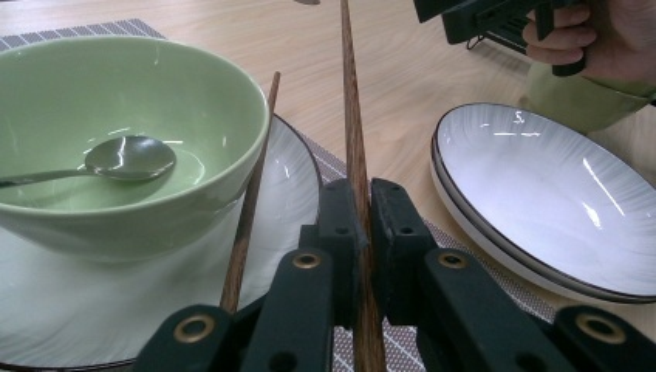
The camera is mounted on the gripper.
Question: What depth does the camera see point column 259, row 270 at?
Answer: I'd estimate 16.5 cm.

Question: What is the distance between the camera and the small white plate @ column 294, row 179?
Answer: 20.4 cm or so.

Question: At what distance from the camera does the metal spoon @ column 127, row 158 appear?
Answer: Roughly 17.9 cm.

Question: Distance of the brown chopstick @ column 355, row 132 from camera < 6 cm?
Answer: No.

Question: If you measured straight from the metal spoon @ column 127, row 158 to the brown chopstick @ column 355, row 132 with a ruler, what would you get?
Answer: About 13.1 cm apart.

